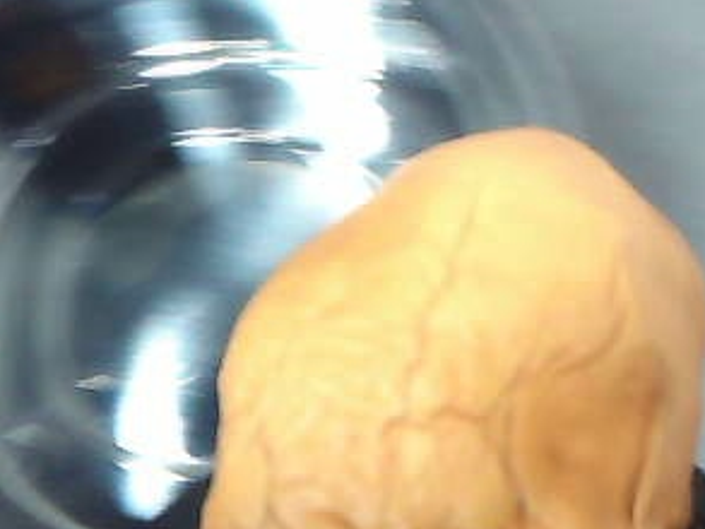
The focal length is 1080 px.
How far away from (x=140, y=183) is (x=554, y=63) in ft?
0.608

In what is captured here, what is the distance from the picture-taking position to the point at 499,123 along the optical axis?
32.6cm

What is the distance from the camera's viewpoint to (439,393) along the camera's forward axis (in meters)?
0.090

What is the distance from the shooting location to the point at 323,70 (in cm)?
39.1

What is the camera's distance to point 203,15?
0.391m

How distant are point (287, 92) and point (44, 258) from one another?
111 mm

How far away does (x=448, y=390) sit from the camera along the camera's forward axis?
9.0 cm

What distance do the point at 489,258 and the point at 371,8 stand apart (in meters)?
0.264

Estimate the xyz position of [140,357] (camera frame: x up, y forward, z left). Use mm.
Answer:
(-34, 411, 78)

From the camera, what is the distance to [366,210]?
0.109 metres

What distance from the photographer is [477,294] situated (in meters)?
0.095

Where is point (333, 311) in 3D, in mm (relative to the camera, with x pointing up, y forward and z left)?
(-4, 98, 2)

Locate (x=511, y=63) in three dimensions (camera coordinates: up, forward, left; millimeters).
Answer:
(60, 318, -47)

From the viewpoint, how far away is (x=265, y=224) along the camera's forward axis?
1.394ft

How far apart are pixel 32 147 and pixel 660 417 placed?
36.1cm

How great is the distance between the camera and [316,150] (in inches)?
16.43
